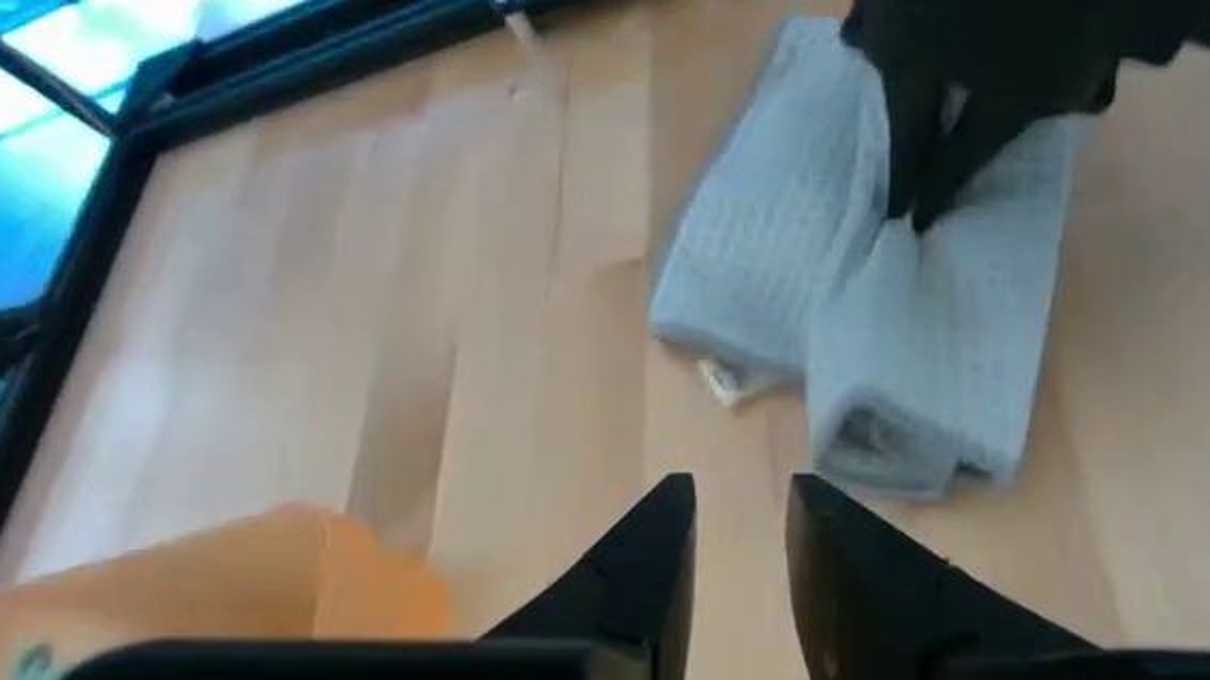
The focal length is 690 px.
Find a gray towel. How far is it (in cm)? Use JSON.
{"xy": [839, 306], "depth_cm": 24.5}
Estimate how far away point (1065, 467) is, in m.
0.213
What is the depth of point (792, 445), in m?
0.246
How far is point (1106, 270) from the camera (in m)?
0.235
